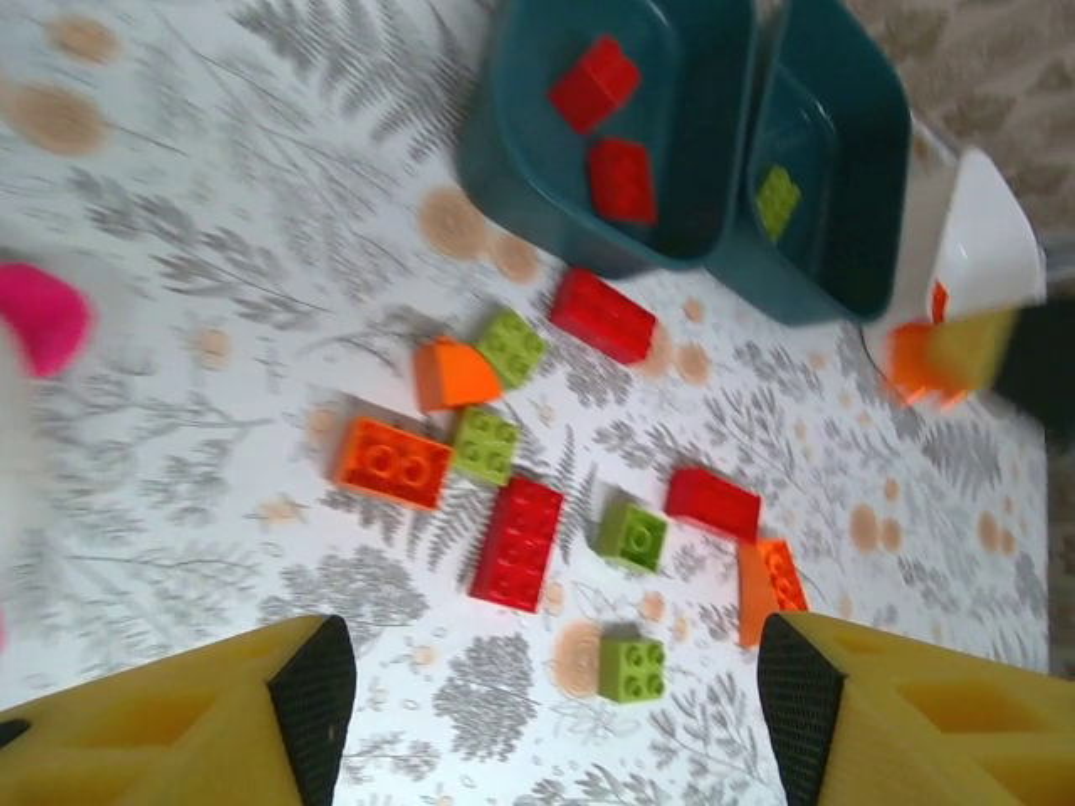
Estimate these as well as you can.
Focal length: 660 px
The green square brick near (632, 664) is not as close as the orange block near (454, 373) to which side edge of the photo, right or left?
left
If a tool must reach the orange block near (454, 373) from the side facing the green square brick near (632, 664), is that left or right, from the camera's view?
right
